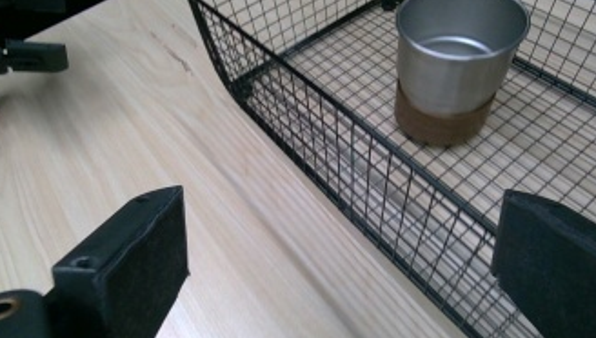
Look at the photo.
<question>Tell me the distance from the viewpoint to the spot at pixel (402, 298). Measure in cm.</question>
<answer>24.0</answer>
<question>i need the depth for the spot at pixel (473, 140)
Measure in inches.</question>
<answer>11.8</answer>
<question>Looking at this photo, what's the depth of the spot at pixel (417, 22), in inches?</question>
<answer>11.2</answer>
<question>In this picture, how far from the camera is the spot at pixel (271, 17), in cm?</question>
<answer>43.3</answer>
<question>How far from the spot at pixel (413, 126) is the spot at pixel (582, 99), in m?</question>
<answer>0.141</answer>
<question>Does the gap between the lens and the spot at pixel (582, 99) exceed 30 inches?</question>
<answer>no</answer>
